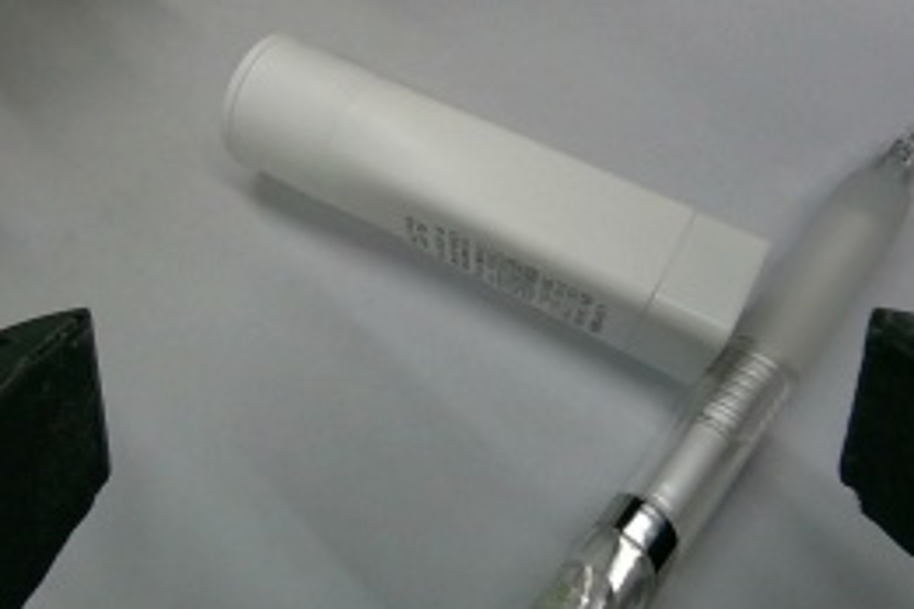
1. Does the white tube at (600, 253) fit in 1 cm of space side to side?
no
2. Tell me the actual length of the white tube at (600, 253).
The span of the white tube at (600, 253) along its longest direction is 3.3 in.
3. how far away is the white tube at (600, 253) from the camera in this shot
The camera sees the white tube at (600, 253) at a depth of 4.3 in.
